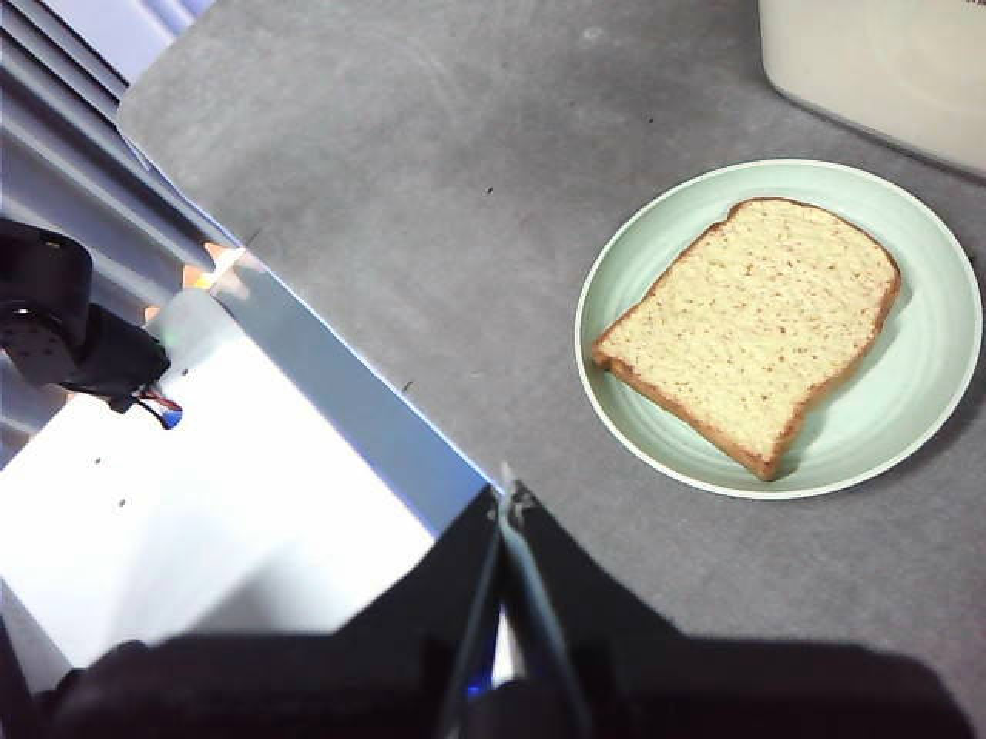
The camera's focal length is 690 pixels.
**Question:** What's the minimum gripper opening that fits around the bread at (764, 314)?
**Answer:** 10.9 cm.

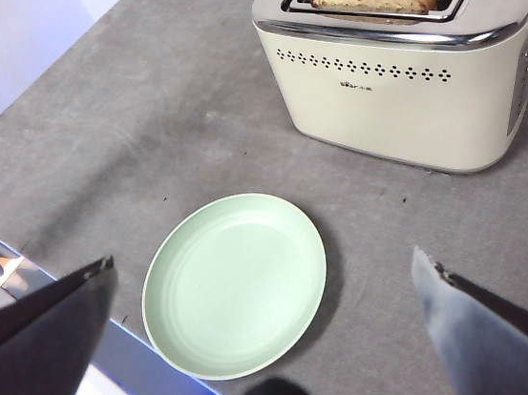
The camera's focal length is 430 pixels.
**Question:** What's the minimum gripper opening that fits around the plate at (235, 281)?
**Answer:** 19.4 cm.

